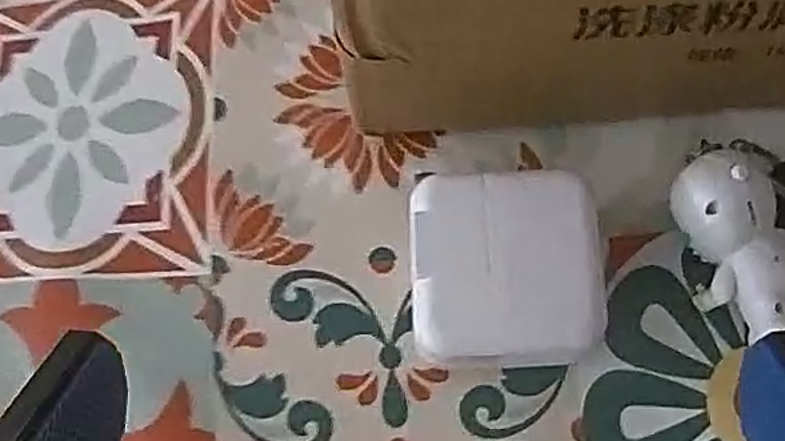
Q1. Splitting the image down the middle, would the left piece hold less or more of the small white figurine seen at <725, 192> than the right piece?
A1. less

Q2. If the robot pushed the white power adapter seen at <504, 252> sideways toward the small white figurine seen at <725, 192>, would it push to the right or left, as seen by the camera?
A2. right

